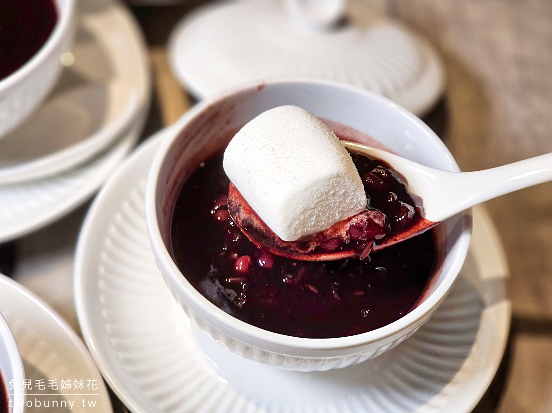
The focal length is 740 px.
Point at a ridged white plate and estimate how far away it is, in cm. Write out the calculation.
Pixel: (240, 383)
Edge pixels: (77, 300), (498, 363)
Size in pixels = √((498 - 77)² + (363 - 300)²) = 426 px
True size ≈ 14.7 cm
Distance = focal length · true size / size in pixels = 740 · 14.7 / 426 = 25.5 cm
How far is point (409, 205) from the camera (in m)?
0.251
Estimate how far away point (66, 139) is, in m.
0.325
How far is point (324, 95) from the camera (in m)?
0.269
